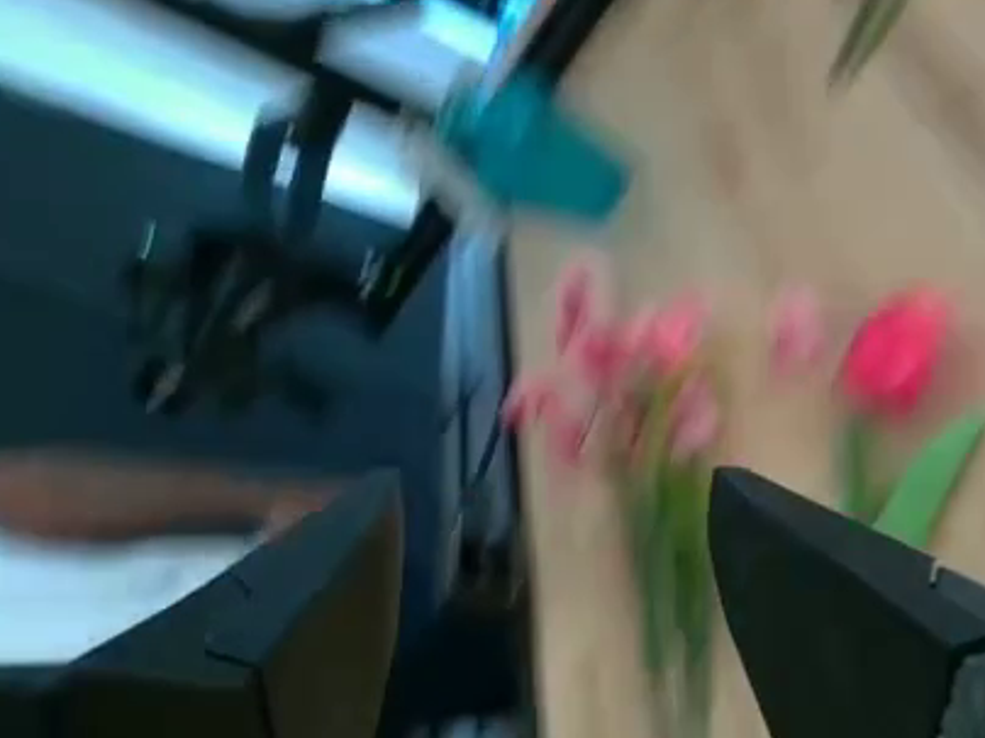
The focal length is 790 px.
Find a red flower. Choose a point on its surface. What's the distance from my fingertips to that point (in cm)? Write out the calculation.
Where the fingertips would meet: at (569, 502), depth ~ 10.9 cm
Red flower: at (898, 342), depth ~ 30.6 cm
Forward = object depth - fingertip depth = 30.6 - 10.9 = 19.7 cm
Right of the fingertips ~ 14.7 cm
Down from the fingertips ~ -2.8 cm
Straight-line distance = sqrt(forward**2 + right**2 + down**2) = sqrt(19.7**2 + 14.7**2 + (-2.8)**2) = 24.7 cm
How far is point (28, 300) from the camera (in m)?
2.178
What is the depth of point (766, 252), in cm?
39.2
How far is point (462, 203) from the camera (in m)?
0.726
